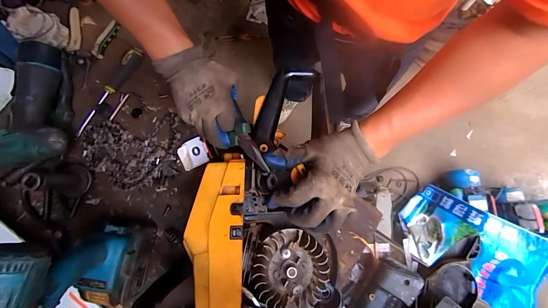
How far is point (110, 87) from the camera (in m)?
0.50
